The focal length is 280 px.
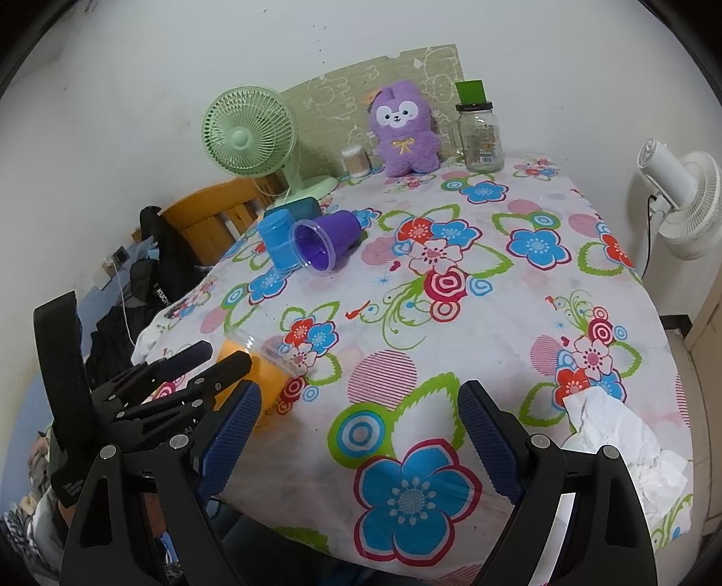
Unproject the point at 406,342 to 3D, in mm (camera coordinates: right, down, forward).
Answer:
(43, 31, 246)

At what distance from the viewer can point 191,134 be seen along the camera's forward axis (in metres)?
0.652

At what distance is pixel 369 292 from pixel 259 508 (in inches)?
9.67

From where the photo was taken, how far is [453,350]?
22.3cm

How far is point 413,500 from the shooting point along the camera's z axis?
0.149 metres

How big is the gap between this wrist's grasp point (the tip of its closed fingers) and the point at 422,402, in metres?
0.093

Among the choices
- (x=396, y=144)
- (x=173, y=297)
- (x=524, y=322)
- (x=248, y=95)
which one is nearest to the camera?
(x=524, y=322)

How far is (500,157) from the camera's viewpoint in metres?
0.426

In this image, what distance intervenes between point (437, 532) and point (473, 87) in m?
0.595

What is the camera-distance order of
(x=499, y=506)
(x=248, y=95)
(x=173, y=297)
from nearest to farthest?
(x=499, y=506) → (x=248, y=95) → (x=173, y=297)

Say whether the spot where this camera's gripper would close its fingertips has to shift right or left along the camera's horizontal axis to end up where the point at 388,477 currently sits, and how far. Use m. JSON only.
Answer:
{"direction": "right", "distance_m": 0.019}

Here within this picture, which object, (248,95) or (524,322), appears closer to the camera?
(524,322)

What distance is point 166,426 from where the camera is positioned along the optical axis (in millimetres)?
110

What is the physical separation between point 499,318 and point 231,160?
0.587 m

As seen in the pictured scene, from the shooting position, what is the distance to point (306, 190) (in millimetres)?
622

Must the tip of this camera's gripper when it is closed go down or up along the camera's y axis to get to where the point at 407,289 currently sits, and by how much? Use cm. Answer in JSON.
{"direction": "up", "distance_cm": 5.7}

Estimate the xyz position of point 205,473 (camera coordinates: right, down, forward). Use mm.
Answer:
(-45, 48, 62)

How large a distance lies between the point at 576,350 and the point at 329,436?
0.710ft

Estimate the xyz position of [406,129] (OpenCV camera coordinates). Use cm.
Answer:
(9.7, -36.7, 47.7)

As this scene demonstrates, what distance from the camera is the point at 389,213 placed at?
43.4 cm

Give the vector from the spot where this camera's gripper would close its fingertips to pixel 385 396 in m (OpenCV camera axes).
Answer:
(0.020, 0.034, 0.087)

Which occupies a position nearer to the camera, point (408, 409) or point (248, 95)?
point (408, 409)

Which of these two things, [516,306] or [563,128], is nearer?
[516,306]

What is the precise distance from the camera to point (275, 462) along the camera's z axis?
19.9 cm

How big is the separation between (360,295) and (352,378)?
0.348ft

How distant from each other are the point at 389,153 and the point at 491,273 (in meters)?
0.396

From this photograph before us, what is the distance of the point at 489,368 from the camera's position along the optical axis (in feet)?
0.654
